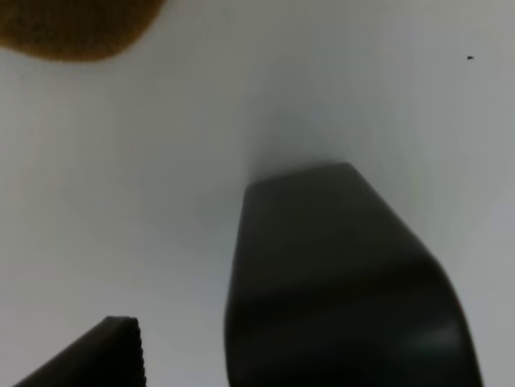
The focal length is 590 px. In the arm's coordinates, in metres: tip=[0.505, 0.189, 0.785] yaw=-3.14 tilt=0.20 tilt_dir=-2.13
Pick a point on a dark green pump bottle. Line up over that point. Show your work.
Dark green pump bottle: at (341, 265)
Where the gripper would land: (307, 248)
Error right in the picture ≈ -0.002 m
Error up in the picture ≈ 0.025 m, ignoring height (the point only appears below the landing spot because of the viewpoint)
Picture right, in the arm's axes = (cos(yaw), sin(yaw)) = (cos(-3.14), sin(-3.14)) = (-1.000, -0.002)
Picture up, in the arm's axes = (-sin(yaw), cos(yaw)) = (0.002, -1.000)
Move = error right * picture right + error up * picture up = -0.002 * (-1.000, -0.002) + 0.025 * (0.002, -1.000) = (0.002, -0.025) m
Target = tip + move = (0.505, 0.189) + (0.002, -0.025) = (0.507, 0.164) m
Distance to move = sqrt(0.002^2 + (-0.025)^2) = 0.025 m
Lined up before moving (within 0.02 m)? 0.025 >= 0.02, so no
